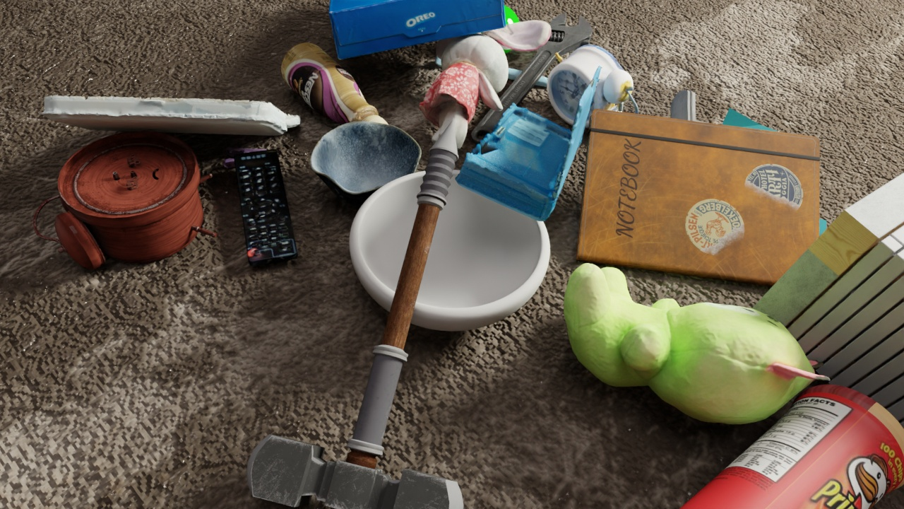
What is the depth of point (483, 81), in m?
0.712
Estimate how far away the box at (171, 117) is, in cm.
66.0
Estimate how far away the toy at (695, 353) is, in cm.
52.0
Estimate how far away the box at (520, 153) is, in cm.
63.2
